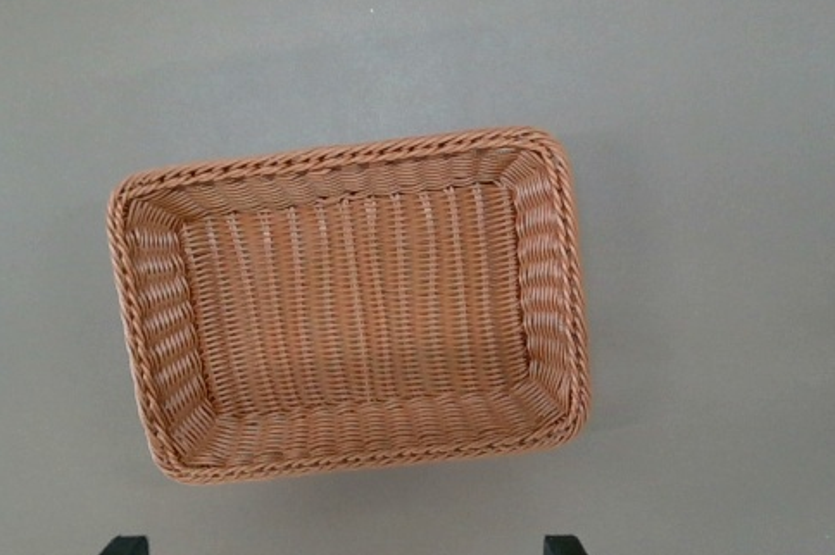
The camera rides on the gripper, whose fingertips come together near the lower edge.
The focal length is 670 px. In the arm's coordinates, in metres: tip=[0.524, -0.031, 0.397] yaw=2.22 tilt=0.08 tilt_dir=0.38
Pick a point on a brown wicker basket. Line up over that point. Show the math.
Brown wicker basket: pixel (347, 307)
Going straight down, the gripper lands at: (388, 293)
Offset right in the image ≈ -0.034 m
Offset up in the image ≈ -0.012 m
Image right, in the arm's axes = (cos(yaw), sin(yaw)) = (cos(2.22), sin(2.22)) = (-0.605, 0.797)
Image up, in the arm's axes = (-sin(yaw), cos(yaw)) = (-0.797, -0.605)
Move = offset right * image right + offset up * image up = -0.034 * (-0.605, 0.797) + (-0.012) * (-0.797, -0.605) = (0.030, -0.020) m
Goal = tip + move = (0.524, -0.031) + (0.030, -0.020) = (0.554, -0.051) m
Length of the move = sqrt(0.030^2 + (-0.020)^2) = 0.036 m
Lined up before the move (within 0.02 m)? 0.036 >= 0.02, so no
